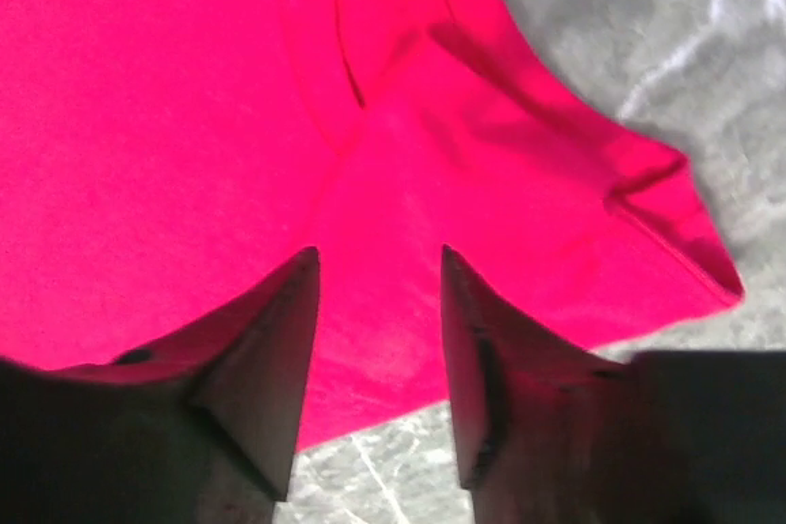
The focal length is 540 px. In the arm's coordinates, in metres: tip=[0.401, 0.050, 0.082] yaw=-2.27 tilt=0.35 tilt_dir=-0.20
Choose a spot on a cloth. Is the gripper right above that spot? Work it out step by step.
Cloth: pixel (220, 71)
Where the gripper would land: (413, 156)
Offset right in the image ≈ -0.073 m
Offset up in the image ≈ 0.028 m
Image right, in the arm's axes = (cos(yaw), sin(yaw)) = (cos(-2.27), sin(-2.27)) = (-0.644, -0.765)
Image up, in the arm's axes = (-sin(yaw), cos(yaw)) = (0.765, -0.644)
Move = offset right · image right + offset up · image up = -0.073 · (-0.644, -0.765) + 0.028 · (0.765, -0.644) = (0.068, 0.038) m
Goal = tip + move = (0.401, 0.050) + (0.068, 0.038) = (0.469, 0.088) m
Length of the move = √(0.068² + 0.038²) = 0.078 m
Lined up (within 0.02 m)? 0.078 ≥ 0.02, so no
